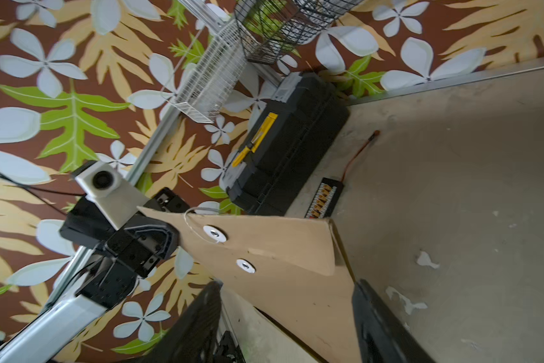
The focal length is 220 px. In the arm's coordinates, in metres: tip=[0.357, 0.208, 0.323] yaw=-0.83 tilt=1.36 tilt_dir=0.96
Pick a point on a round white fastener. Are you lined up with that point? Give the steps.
Round white fastener: at (213, 233)
Where the gripper would land if lowered vertically: below the image
Gap right in the image ≈ -0.105 m
Gap up in the image ≈ 0.074 m
Image right, in the arm's axes = (cos(yaw), sin(yaw)) = (cos(-0.83), sin(-0.83)) = (0.675, -0.738)
Image up, in the arm's axes = (-sin(yaw), cos(yaw)) = (0.738, 0.675)
Move = gap right × image right + gap up × image up = -0.105 × (0.675, -0.738) + 0.074 × (0.738, 0.675) = (-0.016, 0.127) m
New position = tip + move = (0.357, 0.208) + (-0.016, 0.127) = (0.341, 0.335) m
Distance to move = √((-0.016)² + 0.127²) = 0.128 m
Lined up (within 0.02 m)? 0.128 ≥ 0.02, so no
